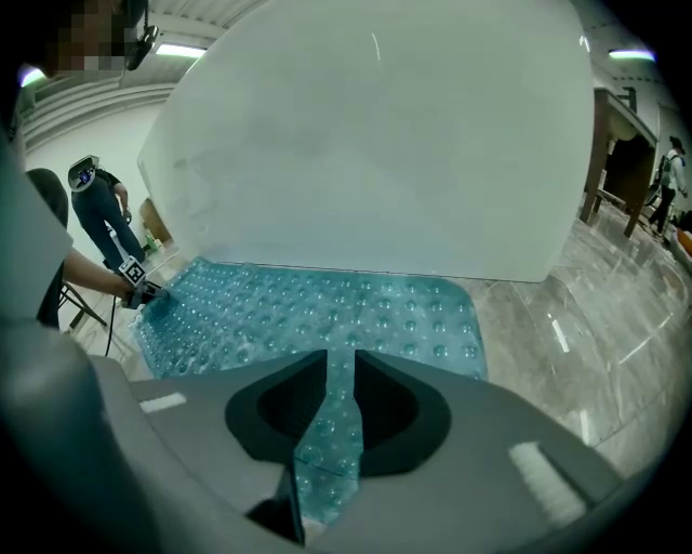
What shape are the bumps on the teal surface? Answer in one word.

Round

what depth is the mat seen at column 324, row 308 at
Answer in centimetres. Return JSON.

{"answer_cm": 32.8}

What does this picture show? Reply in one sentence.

A fisheye view past a gripper's dark fingertips shows a teal bumpy mat in front of a large white panel, with people in the room around it.

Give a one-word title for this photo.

Workshop

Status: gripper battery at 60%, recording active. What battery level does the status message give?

60%

